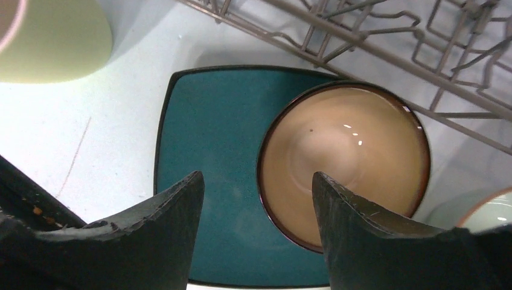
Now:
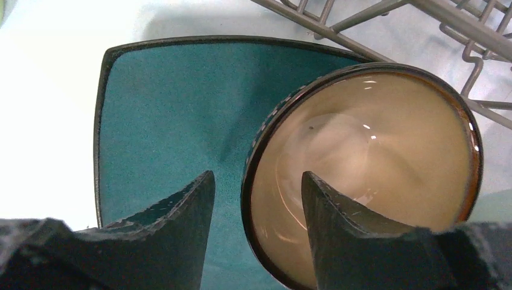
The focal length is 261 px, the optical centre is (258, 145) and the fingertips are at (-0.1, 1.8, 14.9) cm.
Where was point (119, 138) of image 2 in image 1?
[174, 133]
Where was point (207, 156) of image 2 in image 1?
[233, 149]
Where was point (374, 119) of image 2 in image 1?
[357, 125]
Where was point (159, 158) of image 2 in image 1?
[199, 150]
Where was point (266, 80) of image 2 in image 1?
[278, 96]
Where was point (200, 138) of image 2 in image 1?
[229, 135]
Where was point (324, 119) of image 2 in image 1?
[321, 124]
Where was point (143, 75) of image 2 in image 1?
[194, 90]
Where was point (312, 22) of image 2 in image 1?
[311, 56]
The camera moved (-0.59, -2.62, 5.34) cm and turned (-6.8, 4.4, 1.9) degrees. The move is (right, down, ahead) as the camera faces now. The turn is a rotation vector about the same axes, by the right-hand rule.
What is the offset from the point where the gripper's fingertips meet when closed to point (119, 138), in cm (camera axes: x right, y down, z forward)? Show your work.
Match in image 1: (174, 133)
Lens distortion: small
With the camera's turn undone = (174, 133) rotated by (6.8, -4.4, -1.9) degrees = (149, 104)
Disparity in y = 104 - 138 = -34 px
Pixels from centre = 104 - 145 = -41 px
Depth = (focal length * move down - pixels from centre * move ahead) / disparity = (261 * (-2.62) - (-41) * 5.34) / (-34) = (-683.82 - (-218.94)) / (-34) = -464.88 / (-34) = 13.7 cm
Right of the camera = (x - centre x) * depth / focal length = (119 - 258) * 13.7 / 261 = -7.3 cm
Down from the camera = (y - centre y) * depth / focal length = (138 - 145) * 13.7 / 261 = -0.4 cm
From the fingertips = (right, down, depth) - fingertips = (-7.3, -0.4, 13.7) - (-0.1, 1.8, 14.9) = (-7.2, -2.2, -1.2) cm
Is that point where the fingertips would close? no
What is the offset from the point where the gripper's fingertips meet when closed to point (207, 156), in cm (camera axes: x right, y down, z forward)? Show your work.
Match in image 1: (233, 149)
Lens distortion: small
With the camera's turn undone = (233, 149) rotated by (6.8, -4.4, -1.9) degrees = (212, 119)
Disparity in y = 119 - 156 = -37 px
Pixels from centre = 119 - 145 = -26 px
Depth = (focal length * move down - pixels from centre * move ahead) / disparity = (261 * (-2.62) - (-26) * 5.34) / (-37) = (-683.82 - (-138.84)) / (-37) = -544.98 / (-37) = 14.7 cm
Right of the camera = (x - centre x) * depth / focal length = (207 - 258) * 14.7 / 261 = -2.9 cm
Down from the camera = (y - centre y) * depth / focal length = (156 - 145) * 14.7 / 261 = 0.6 cm
From the fingertips = (right, down, depth) - fingertips = (-2.9, 0.6, 14.7) - (-0.1, 1.8, 14.9) = (-2.8, -1.2, -0.2) cm
Is that point where the fingertips would close? maybe
